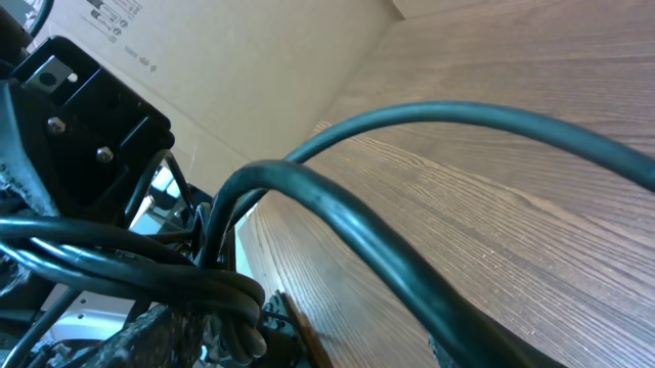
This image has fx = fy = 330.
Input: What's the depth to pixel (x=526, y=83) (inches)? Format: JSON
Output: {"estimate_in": 19.7}
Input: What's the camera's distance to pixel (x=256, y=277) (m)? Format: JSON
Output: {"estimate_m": 0.777}
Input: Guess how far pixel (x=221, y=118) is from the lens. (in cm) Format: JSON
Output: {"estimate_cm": 91.3}
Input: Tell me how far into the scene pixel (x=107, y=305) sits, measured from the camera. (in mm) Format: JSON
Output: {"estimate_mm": 394}
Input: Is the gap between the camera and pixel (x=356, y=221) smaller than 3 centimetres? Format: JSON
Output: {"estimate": false}
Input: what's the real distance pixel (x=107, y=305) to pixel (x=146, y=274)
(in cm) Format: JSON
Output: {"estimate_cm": 38.9}
